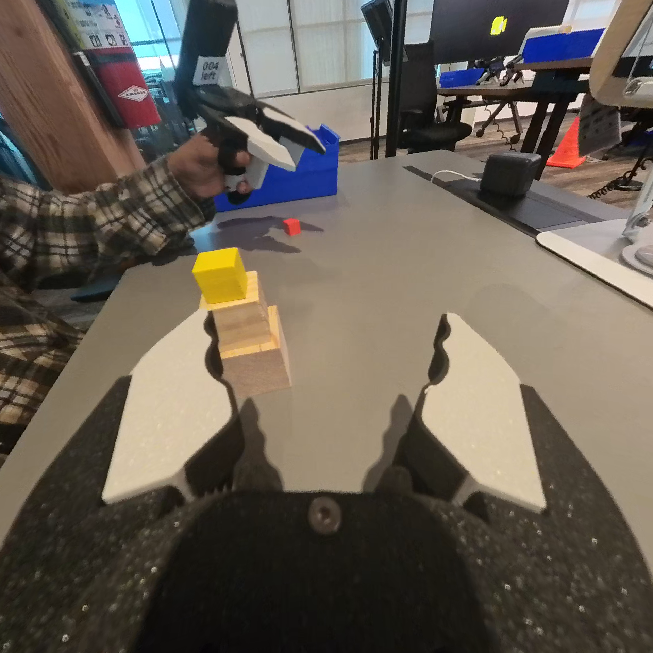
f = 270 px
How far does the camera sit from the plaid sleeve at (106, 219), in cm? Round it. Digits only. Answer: 38
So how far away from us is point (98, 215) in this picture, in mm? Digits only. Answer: 375
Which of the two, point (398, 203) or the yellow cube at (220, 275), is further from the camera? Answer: point (398, 203)
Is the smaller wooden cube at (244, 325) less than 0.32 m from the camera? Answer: Yes.
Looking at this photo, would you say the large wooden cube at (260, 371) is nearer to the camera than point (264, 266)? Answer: Yes.
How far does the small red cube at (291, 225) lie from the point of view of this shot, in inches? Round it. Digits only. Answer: 17
